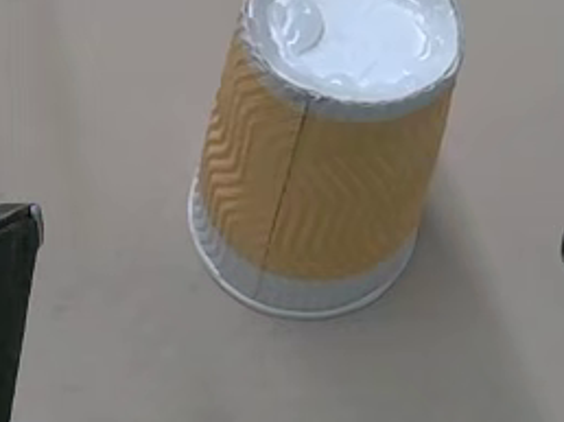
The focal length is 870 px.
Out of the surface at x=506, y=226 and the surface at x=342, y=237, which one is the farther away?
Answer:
the surface at x=506, y=226
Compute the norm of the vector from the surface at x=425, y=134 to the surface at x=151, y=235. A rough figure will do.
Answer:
roughly 91 mm
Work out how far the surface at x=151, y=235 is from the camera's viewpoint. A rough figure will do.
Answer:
roughly 257 mm
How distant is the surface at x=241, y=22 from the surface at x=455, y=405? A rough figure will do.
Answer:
roughly 119 mm
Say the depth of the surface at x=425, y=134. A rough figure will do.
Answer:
roughly 208 mm
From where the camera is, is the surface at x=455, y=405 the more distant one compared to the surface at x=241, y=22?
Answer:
yes
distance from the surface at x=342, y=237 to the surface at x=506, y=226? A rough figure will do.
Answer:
roughly 74 mm
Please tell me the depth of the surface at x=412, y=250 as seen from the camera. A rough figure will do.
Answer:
roughly 261 mm
